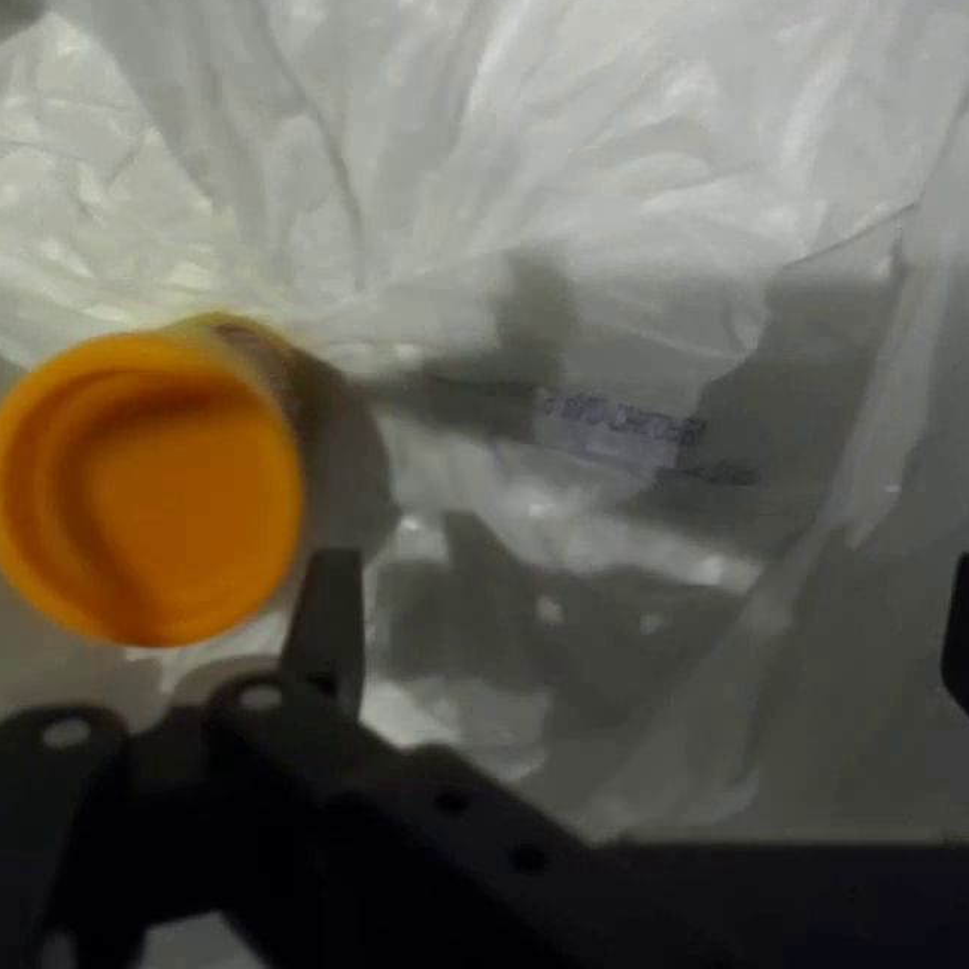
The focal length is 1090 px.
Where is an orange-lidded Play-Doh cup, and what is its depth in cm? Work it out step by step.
Location: (164, 516)
Edges: (120, 334), (159, 648)
Apparent span = √((159 − 120)² + (648 − 334)²) = 316 px
True span ≈ 5.1 cm
Distance from the camera = focal length × true span ÷ apparent span = 1090 × 5.1 ÷ 316 = 17.6 cm
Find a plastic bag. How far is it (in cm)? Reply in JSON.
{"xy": [449, 120], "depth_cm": 20.1}
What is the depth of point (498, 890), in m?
0.081
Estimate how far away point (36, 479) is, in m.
0.173
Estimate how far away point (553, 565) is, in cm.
22.4
